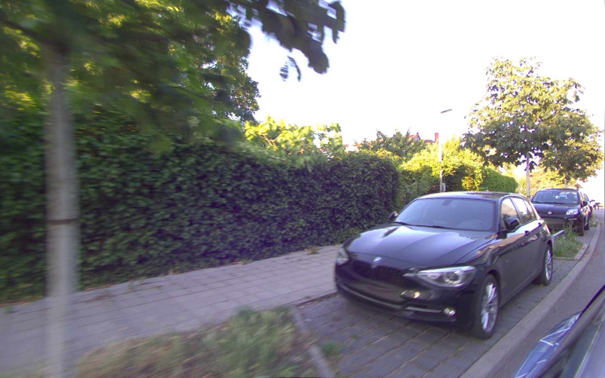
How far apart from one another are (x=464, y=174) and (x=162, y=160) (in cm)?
1377

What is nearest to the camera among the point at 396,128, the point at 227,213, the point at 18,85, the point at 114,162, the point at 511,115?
the point at 18,85

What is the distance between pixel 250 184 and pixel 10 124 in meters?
3.71

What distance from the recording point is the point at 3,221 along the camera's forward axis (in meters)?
4.36

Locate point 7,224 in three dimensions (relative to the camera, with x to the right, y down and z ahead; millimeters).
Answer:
(-3799, 492, 4084)

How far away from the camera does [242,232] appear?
639 centimetres

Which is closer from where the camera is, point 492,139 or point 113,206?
point 113,206

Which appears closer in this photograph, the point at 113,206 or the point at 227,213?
the point at 113,206

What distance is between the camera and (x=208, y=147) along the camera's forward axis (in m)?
5.83

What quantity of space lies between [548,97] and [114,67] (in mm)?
9069

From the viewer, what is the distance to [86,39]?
1.18 m

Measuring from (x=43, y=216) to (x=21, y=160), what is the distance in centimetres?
76

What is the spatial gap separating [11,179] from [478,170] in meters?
16.6

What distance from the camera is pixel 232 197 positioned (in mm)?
6269

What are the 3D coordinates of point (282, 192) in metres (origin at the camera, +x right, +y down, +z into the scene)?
(-0.35, 0.15, 7.11)

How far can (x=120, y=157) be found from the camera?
474 centimetres

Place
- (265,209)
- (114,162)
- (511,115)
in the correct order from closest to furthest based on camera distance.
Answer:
(114,162) < (265,209) < (511,115)

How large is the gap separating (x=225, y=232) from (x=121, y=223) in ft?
5.97

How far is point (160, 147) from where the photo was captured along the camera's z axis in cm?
273

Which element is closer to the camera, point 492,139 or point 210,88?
point 210,88

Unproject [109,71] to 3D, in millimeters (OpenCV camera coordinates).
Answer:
(-1262, -730, 2084)

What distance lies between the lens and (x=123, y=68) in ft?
6.77

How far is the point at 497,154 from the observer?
8.52m
